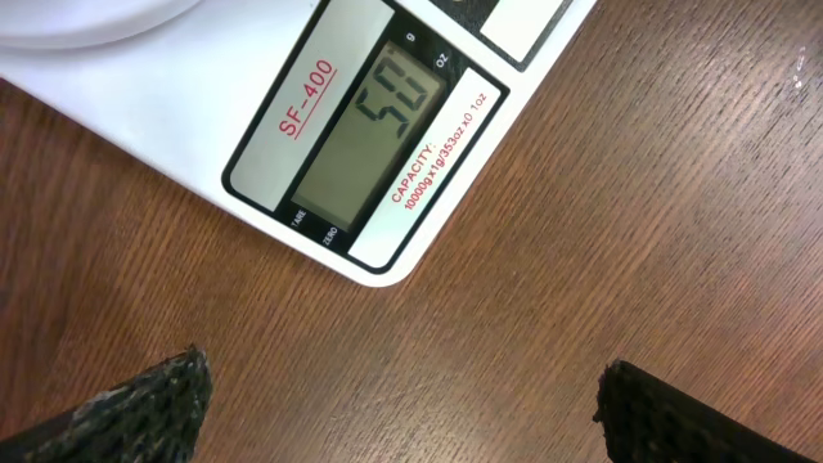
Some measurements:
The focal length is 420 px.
Q1. Give me the side offset to the display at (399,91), measured from the fingertips. (Unit: meters)
A1. 0.003 m left

Q2. how much left or right till im lined up with the scale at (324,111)
(Unit: meters)
A2. 0.024 m left

Q3. How far is the scale beyond where the jaws currently end, along the gripper axis, in meters?
A3. around 0.047 m

